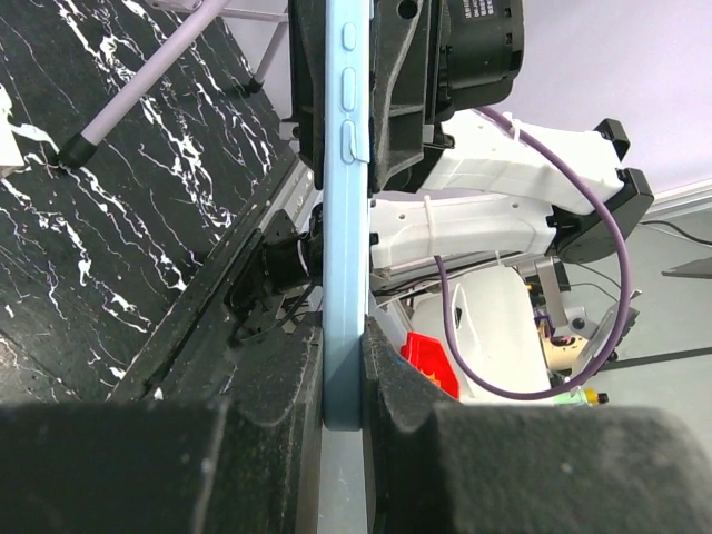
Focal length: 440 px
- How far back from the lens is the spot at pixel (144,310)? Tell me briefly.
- The camera sees the spot at pixel (144,310) at a depth of 14.5 inches.
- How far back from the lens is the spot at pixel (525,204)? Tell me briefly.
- The camera sees the spot at pixel (525,204) at a depth of 18.1 inches.
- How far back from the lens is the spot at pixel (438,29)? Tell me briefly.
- The camera sees the spot at pixel (438,29) at a depth of 8.1 inches.
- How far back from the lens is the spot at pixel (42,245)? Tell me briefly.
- The camera sees the spot at pixel (42,245) at a depth of 12.0 inches.
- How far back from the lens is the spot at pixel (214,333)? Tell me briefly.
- The camera sees the spot at pixel (214,333) at a depth of 17.4 inches.
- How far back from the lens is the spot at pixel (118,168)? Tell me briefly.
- The camera sees the spot at pixel (118,168) at a depth of 15.1 inches.
